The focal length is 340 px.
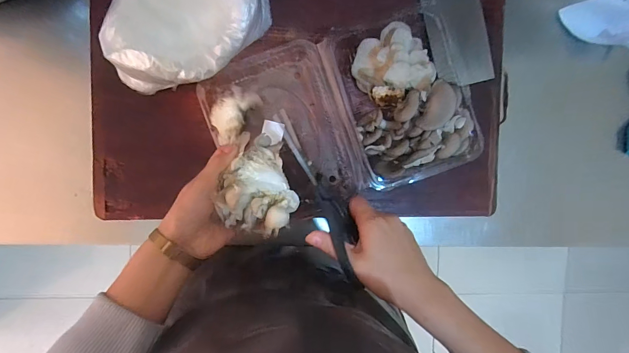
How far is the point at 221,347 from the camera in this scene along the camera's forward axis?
0.221m

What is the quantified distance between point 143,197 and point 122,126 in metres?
0.102

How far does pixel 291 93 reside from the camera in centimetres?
49.0

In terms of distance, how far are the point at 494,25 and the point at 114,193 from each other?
61.2cm

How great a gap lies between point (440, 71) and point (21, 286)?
5.426ft

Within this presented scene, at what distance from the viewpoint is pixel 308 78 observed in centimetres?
47.0

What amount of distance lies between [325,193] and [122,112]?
12.43 inches

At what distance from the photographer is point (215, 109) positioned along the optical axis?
0.464m

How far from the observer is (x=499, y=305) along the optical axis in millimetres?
1713

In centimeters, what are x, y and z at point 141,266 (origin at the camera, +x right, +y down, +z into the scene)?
(-16.1, 8.4, 32.1)

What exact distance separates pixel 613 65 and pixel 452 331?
1.973ft

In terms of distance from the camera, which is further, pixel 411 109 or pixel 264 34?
pixel 264 34

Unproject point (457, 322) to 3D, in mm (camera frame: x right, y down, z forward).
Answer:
(133, 136, 321)

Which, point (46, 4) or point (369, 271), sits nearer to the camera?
point (369, 271)

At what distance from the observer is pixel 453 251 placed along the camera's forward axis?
1851 mm

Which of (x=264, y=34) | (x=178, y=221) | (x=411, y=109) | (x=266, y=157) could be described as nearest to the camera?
(x=178, y=221)

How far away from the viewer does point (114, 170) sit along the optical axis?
47.7 cm

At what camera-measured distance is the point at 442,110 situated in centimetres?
42.6

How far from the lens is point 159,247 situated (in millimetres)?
324

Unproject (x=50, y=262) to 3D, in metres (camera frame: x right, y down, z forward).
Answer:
(-1.072, 0.348, 1.397)

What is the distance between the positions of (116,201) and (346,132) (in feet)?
1.094

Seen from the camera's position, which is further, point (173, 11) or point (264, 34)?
point (264, 34)

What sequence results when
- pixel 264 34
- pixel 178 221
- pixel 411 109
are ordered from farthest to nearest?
pixel 264 34 → pixel 411 109 → pixel 178 221
